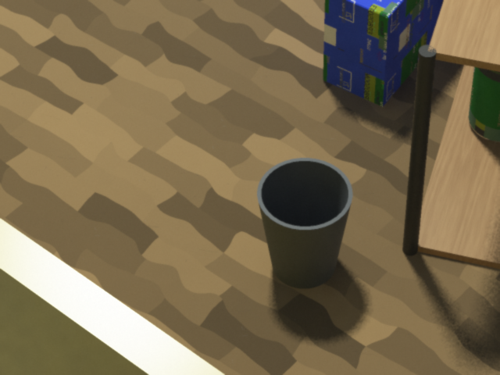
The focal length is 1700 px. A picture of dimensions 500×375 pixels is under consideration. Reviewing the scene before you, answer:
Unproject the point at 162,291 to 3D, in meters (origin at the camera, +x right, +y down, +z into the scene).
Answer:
(-0.067, 0.079, 1.295)

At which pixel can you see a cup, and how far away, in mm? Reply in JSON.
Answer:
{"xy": [304, 205], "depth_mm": 1299}

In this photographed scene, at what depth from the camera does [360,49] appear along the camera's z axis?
4.551ft

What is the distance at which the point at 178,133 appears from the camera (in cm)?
140.4

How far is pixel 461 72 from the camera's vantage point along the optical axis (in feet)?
4.742

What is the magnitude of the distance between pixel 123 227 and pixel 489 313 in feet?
0.958

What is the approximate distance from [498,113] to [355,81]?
13.0cm

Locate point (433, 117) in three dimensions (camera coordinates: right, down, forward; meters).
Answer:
(0.152, -0.058, 1.411)

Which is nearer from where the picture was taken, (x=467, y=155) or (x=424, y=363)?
(x=424, y=363)

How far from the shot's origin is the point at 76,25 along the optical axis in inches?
58.69

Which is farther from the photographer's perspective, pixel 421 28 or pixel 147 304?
pixel 421 28

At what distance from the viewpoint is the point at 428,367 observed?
124.5 cm

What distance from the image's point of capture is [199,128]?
140.7 centimetres

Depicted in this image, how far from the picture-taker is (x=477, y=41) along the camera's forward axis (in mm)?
1163

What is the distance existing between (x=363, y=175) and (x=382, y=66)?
9.1 cm

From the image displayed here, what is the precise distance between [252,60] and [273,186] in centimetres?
21.5

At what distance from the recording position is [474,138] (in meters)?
1.386
